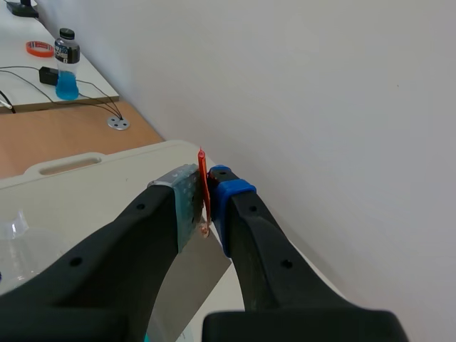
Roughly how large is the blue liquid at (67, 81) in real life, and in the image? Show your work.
Actual span ≈ 9.4 cm
Endpoints: (66, 100), (69, 71)
Span in pixels = √((69 − 66)² + (100 − 71)²) = 29 px
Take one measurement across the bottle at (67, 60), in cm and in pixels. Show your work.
Actual span ≈ 22.7 cm
Endpoints: (67, 28), (67, 100)
Span in pixels = 100 − 28 = 72 px
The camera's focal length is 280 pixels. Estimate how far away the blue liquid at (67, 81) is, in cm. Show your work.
Depth = focal length × actual span ÷ span in pixels = 280 × 9.4 ÷ 29 = 90.8 cm
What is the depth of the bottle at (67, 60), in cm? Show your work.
Depth = focal length × actual span ÷ span in pixels = 280 × 22.7 ÷ 72 = 88.3 cm
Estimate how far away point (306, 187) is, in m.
0.65
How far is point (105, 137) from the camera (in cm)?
88.9
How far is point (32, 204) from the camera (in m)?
0.41
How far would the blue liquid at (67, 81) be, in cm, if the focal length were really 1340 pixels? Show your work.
Depth = focal length × actual span ÷ span in pixels = 1340 × 9.4 ÷ 29 = 434.3 cm
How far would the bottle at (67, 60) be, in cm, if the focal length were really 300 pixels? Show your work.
Depth = focal length × actual span ÷ span in pixels = 300 × 22.7 ÷ 72 = 94.6 cm
